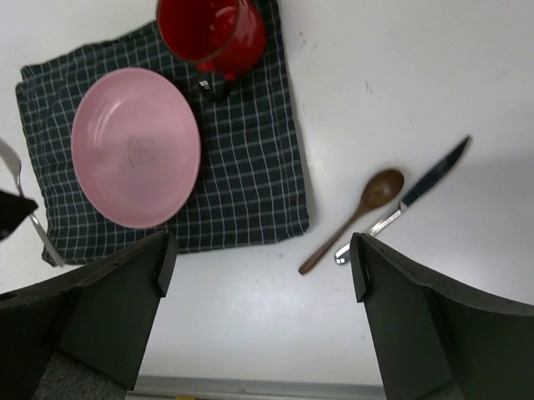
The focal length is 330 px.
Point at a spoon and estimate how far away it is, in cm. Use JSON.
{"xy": [382, 187], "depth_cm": 33.2}
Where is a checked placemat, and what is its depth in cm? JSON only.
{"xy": [247, 200], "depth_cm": 39.2}
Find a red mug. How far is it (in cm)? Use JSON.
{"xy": [218, 35], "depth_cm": 37.6}
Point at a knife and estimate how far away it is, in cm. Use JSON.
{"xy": [442, 168], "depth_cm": 32.8}
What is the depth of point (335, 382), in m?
0.396
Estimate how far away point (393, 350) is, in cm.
10.1
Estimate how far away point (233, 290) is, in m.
0.423
